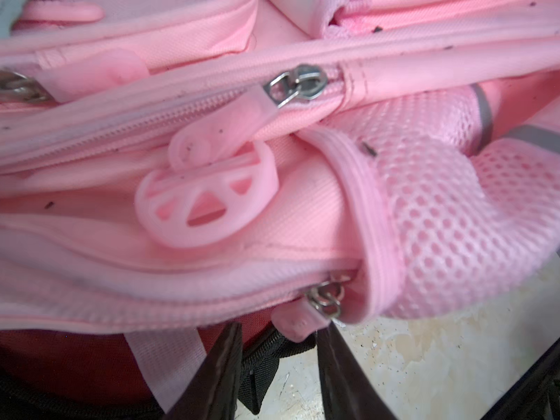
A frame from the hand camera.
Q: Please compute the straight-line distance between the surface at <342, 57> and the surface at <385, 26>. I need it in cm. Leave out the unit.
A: 1.6
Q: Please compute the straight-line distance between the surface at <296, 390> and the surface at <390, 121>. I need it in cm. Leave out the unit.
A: 21.5
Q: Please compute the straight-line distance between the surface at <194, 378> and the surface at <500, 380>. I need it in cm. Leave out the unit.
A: 39.3
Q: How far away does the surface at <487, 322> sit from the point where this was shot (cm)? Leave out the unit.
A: 32.1
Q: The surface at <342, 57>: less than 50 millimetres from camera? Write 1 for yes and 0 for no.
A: 0
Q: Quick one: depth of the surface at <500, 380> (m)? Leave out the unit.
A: 0.290
